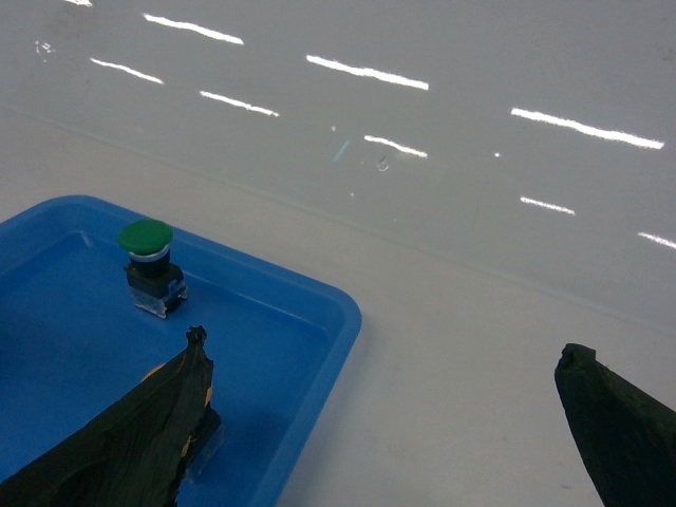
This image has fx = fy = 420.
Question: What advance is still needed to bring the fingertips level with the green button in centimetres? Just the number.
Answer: 19.8

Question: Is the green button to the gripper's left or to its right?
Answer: left

